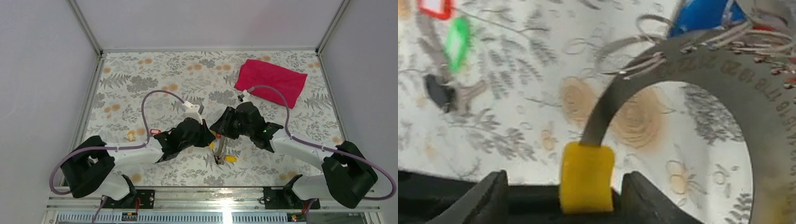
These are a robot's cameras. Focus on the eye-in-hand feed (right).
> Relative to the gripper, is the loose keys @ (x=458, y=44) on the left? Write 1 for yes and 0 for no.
1
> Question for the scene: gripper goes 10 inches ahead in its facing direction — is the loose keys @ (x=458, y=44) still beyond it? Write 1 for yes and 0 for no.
0
